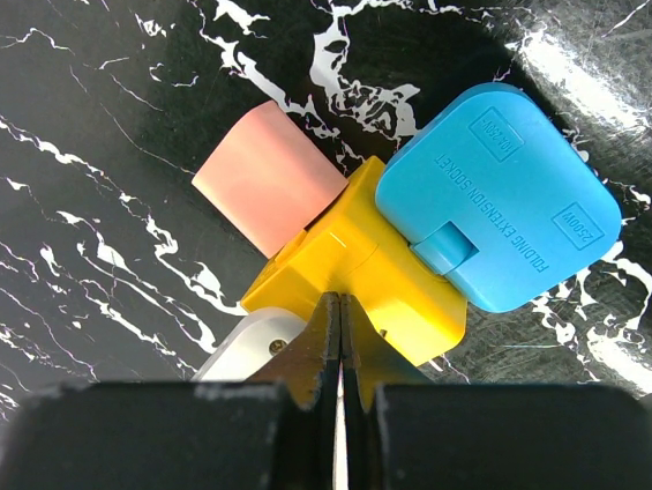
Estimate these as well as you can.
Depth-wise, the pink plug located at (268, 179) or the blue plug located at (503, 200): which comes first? The blue plug
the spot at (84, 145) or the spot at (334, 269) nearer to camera The spot at (334, 269)
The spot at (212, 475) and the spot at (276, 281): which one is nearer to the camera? The spot at (212, 475)
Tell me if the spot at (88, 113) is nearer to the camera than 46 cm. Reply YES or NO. YES
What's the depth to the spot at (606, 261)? 17.8 cm
